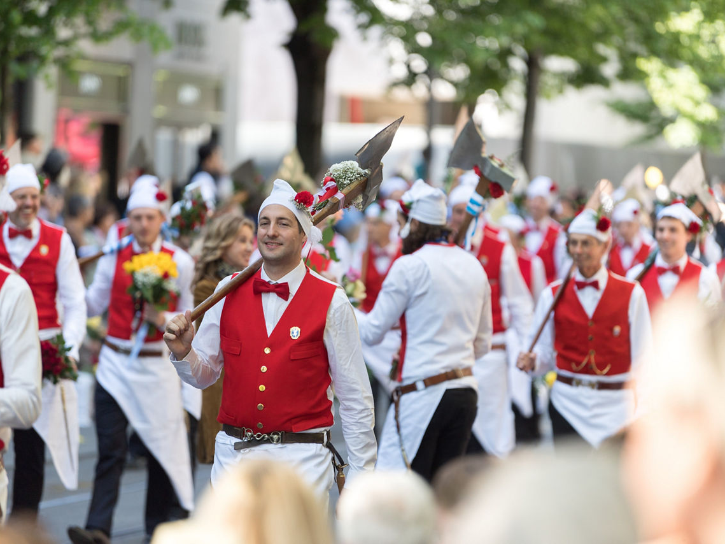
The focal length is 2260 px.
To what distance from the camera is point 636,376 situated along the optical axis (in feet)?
46.1

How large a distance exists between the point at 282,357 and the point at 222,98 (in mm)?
36341

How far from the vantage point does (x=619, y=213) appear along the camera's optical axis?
861 inches

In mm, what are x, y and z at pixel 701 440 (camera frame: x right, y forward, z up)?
(618, 4134, -307)

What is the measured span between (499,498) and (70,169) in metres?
25.9

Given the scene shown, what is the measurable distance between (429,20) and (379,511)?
87.6 ft

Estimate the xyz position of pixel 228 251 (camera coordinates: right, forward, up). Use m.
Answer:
(-0.85, 14.39, 0.13)

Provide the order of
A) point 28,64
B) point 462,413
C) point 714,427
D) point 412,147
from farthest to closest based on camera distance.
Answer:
1. point 412,147
2. point 28,64
3. point 462,413
4. point 714,427

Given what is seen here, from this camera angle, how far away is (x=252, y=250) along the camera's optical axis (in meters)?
14.5

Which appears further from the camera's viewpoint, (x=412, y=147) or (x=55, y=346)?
(x=412, y=147)

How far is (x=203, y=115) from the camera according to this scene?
44.8m

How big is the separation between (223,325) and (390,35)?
20772 millimetres

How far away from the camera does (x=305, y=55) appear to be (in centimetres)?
3048

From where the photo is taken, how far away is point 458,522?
15.3 ft

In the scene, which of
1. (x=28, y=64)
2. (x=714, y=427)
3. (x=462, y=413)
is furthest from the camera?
(x=28, y=64)

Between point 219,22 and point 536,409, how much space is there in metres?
23.8

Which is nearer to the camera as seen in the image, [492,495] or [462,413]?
[492,495]

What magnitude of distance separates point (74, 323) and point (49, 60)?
42.6 ft

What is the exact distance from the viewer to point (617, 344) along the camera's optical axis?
1426 centimetres

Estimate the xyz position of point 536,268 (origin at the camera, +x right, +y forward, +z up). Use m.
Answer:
(1.69, 21.96, 0.03)

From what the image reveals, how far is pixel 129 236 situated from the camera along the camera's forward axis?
15380 millimetres

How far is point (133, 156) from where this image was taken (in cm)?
2337

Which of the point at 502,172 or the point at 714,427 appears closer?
the point at 714,427
